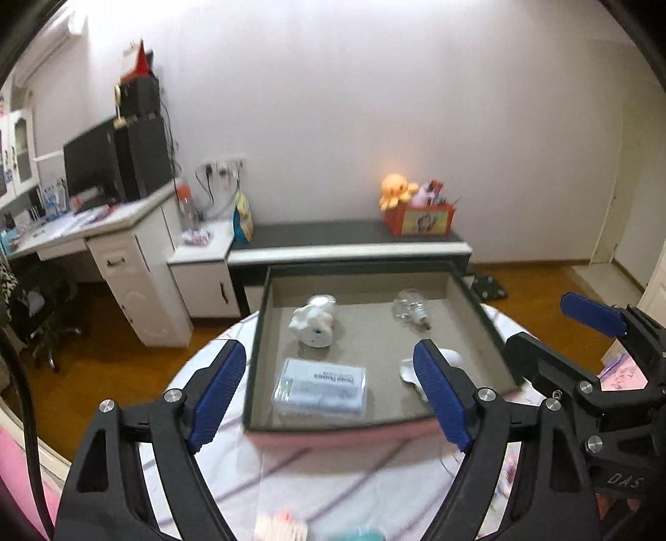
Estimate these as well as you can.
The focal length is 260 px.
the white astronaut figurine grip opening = 2in
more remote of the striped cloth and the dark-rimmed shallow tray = the dark-rimmed shallow tray
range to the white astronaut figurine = 11in
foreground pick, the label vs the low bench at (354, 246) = the label
